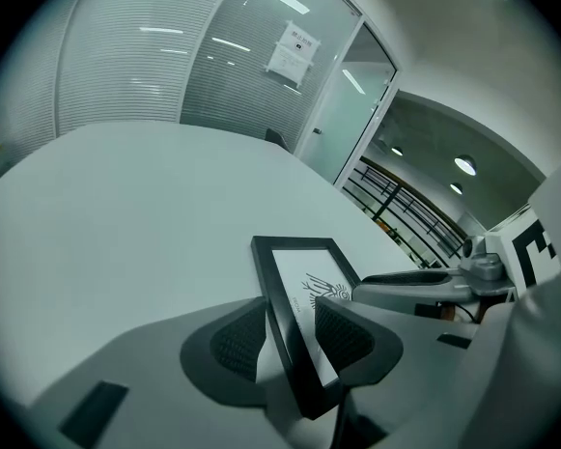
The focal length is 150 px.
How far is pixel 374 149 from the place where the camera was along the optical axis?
238.64 inches

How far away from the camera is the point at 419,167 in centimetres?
464.4

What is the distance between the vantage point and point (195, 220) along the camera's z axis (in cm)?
16.9

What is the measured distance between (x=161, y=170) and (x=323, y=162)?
2.537 metres

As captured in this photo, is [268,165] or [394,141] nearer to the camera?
[268,165]

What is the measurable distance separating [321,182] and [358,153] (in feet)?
6.413

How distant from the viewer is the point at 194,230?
158 mm

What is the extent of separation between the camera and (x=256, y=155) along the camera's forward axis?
1.493 ft

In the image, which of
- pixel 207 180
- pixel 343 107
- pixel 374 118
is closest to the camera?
pixel 207 180

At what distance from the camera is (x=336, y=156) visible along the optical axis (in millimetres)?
2133

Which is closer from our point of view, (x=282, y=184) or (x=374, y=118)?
(x=282, y=184)

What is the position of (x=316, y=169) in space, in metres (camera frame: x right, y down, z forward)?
(0.639, -1.005, 2.522)

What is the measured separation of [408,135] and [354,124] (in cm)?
480.2

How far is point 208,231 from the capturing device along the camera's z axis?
16.5 cm

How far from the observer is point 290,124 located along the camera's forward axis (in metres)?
1.253

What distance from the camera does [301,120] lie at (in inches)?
49.79

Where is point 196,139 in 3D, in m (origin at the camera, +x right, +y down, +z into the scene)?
(-0.271, -0.272, 0.401)

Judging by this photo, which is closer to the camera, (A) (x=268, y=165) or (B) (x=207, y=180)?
(B) (x=207, y=180)

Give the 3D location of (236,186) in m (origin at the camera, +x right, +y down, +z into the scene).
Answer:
(-0.081, -0.069, 0.259)

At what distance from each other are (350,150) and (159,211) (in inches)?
94.38

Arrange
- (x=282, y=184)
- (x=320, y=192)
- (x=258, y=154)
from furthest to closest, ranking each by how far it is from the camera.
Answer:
1. (x=258, y=154)
2. (x=320, y=192)
3. (x=282, y=184)

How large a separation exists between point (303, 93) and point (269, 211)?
145.7cm

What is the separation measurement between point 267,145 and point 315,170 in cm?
208.4
